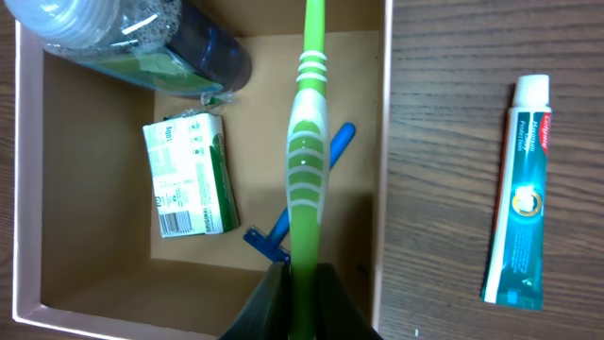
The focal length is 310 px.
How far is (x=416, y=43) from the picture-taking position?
21.2 centimetres

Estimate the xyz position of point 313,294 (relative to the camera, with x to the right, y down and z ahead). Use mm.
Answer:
(4, 34, 82)

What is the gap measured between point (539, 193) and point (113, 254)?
283 mm

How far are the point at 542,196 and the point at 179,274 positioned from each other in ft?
0.82

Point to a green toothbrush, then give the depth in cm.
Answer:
(307, 150), 8.8 cm

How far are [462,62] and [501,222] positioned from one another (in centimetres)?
10.8

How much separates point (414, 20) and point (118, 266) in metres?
0.28

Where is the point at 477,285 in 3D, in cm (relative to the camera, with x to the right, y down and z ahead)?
(12.0, 7.9, 20.5)

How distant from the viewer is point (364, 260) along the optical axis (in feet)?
0.72

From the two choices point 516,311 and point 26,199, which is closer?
point 26,199

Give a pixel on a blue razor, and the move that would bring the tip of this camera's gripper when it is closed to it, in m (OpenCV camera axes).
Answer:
[342,142], offset (0.031, -0.054, 0.123)

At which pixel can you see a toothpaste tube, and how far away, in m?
(518,231), 0.187 m

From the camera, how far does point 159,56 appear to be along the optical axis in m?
0.16

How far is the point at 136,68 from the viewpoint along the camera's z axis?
0.544 ft

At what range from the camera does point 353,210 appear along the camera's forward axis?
221 mm

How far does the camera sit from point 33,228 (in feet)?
0.53

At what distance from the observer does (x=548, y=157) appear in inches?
7.70

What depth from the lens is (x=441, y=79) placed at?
209mm

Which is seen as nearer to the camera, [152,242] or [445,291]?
[445,291]
